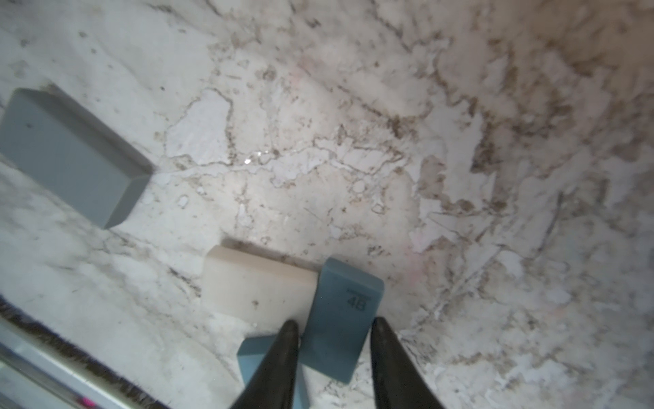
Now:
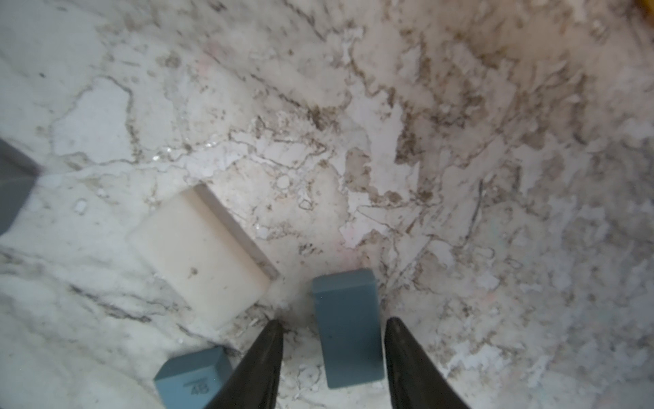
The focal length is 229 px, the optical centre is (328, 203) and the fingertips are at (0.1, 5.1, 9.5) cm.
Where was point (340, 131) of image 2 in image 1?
[418, 139]
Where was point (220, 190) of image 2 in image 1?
[301, 192]
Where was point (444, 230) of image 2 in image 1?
[515, 241]
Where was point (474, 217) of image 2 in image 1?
[550, 230]
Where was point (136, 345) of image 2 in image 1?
[217, 324]
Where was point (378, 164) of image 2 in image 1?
[453, 172]
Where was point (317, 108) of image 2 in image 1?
[397, 117]
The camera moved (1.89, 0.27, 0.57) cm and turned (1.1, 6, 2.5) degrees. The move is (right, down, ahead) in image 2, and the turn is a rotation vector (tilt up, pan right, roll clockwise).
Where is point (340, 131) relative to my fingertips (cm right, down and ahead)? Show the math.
In image 1: (418, 139)
Lens distortion: small
Without the rotation = (418, 139) rotated by (-1.1, -6, -2.5) degrees = (388, 143)
Disparity in x = 388 − 340 = 48 px
Pixels from centre = 388 − 328 = 60 px
Depth = (focal length × move right − pixels from centre × move ahead) / disparity = (229 × 1.89 − 60 × 0.57) / 48 = (432.81 − 34.2) / 48 = 398.61 / 48 = 8.3 cm
Right of the camera ≈ 0.5 cm
Down from the camera ≈ -2.4 cm
From the fingertips = (right, down, depth) − fingertips = (0.5, -2.4, 8.3) − (0.1, 5.1, 9.5) = (0.4, -7.5, -1.2) cm
Would closing now pinch that exact spot? no
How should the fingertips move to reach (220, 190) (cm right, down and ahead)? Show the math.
In image 1: (301, 192)
Lens distortion: small
Without the rotation = (301, 192) rotated by (-1.1, -6, -2.5) degrees = (276, 198)
Disparity in x = 276 − 220 = 56 px
Pixels from centre = 276 − 328 = -52 px
Depth = (focal length × move right − pixels from centre × move ahead) / disparity = (229 × 1.89 − (-52) × 0.57) / 56 = (432.81 − (-29.64)) / 56 = 462.45 / 56 = 8.3 cm
Right of the camera = (x − centre x) × depth / focal length = (220 − 328) × 8.3 / 229 = -3.9 cm
Down from the camera = (y − centre y) × depth / focal length = (190 − 203) × 8.3 / 229 = -0.5 cm
From the fingertips = (right, down, depth) − fingertips = (-3.9, -0.5, 8.3) − (0.1, 5.1, 9.5) = (-4.0, -5.6, -1.2) cm
Would closing now pinch that exact spot? no
